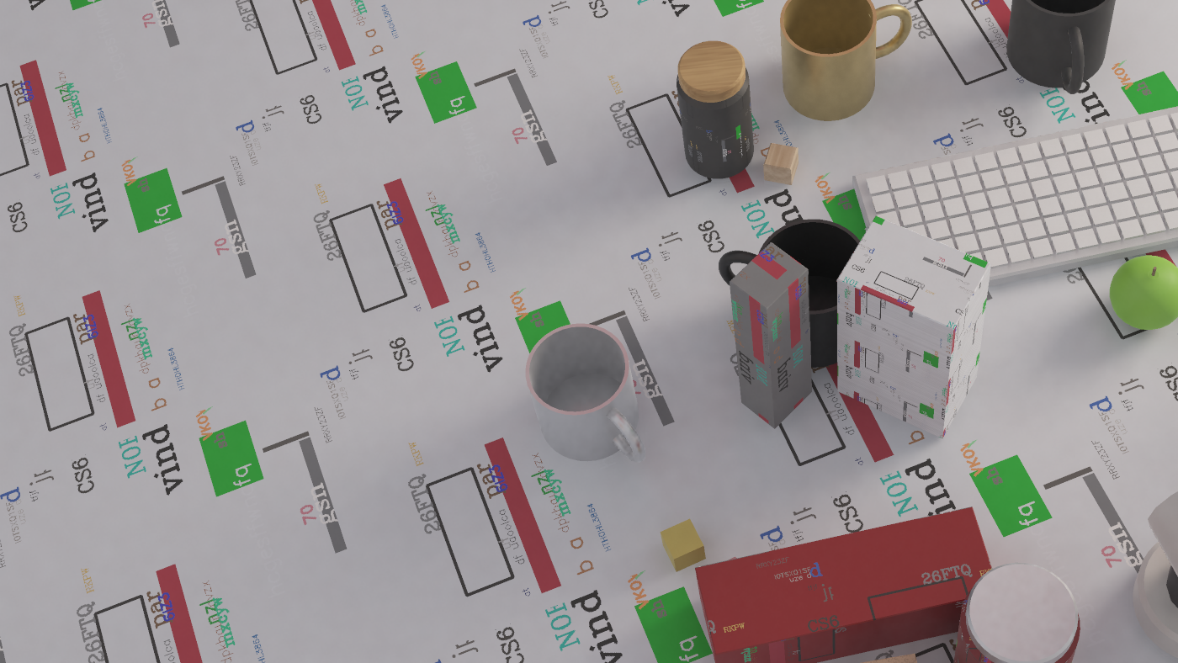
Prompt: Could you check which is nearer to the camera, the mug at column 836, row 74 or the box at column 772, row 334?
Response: the box

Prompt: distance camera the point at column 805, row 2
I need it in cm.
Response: roughly 165 cm

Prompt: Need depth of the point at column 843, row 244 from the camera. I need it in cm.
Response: roughly 153 cm

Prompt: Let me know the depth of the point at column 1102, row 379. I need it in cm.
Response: roughly 152 cm

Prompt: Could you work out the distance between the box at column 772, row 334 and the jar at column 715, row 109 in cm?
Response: roughly 25 cm

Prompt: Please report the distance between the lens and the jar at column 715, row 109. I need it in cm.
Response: roughly 156 cm

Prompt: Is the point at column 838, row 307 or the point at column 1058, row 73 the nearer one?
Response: the point at column 838, row 307

